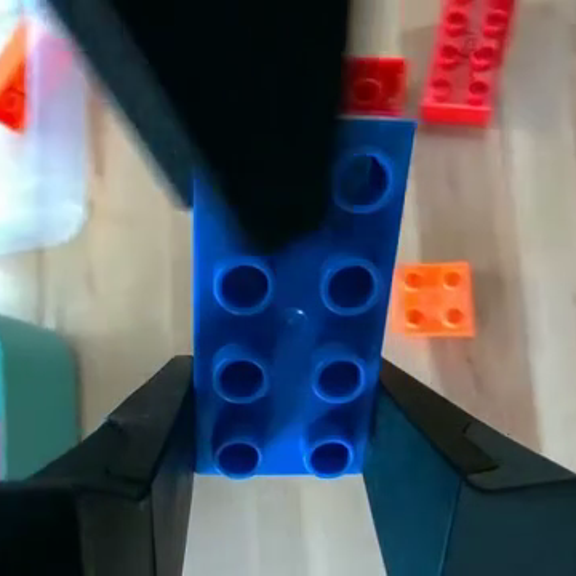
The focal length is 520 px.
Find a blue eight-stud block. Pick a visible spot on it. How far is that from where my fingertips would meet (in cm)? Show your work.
Where the fingertips would meet: at (277, 383), depth ≈ 11.0 cm
Blue eight-stud block: at (292, 304), depth ≈ 8.3 cm
Ahead = object depth − fingertip depth = 8.3 − 11.0 = -2.7 cm
Right of the fingertips ≈ 0.0 cm
Down from the fingertips ≈ -1.7 cm
Straight-line distance = √(ahead² + right² + down²) = √((-2.7)² + 0.0² + (-1.7)²) = 3.2 cm
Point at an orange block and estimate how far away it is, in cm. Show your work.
Pixel: (434, 303)
Opposite edges: (432, 264), (432, 336)
Size in pixels = 336 − 264 = 72 px
Real size ≈ 3.2 cm
Depth = focal length × real size / size in pixels = 520 × 3.2 / 72 = 23.1 cm
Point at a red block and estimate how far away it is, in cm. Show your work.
Pixel: (458, 98)
Opposite edges: (434, 52), (499, 67)
Size in pixels = √((499 − 434)² + (67 − 52)²) = 67 px
Real size ≈ 2.9 cm
Depth = focal length × real size / size in pixels = 520 × 2.9 / 67 = 22.5 cm
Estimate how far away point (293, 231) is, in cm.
7.7
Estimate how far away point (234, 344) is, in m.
0.085
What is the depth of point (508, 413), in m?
0.230
